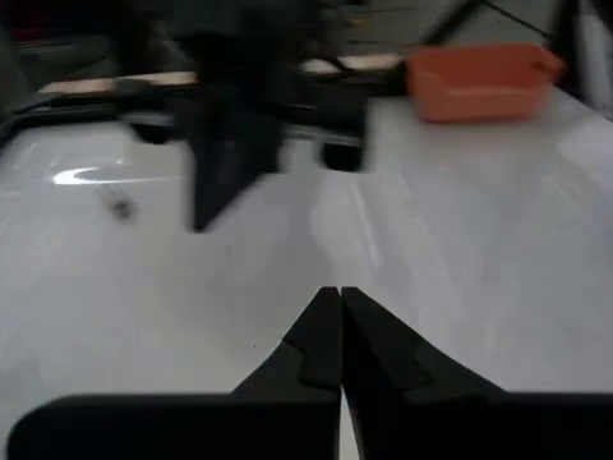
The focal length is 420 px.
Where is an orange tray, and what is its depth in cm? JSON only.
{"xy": [478, 78], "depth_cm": 53.0}
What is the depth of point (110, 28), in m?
1.393
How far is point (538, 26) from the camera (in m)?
0.543
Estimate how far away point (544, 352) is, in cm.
25.5
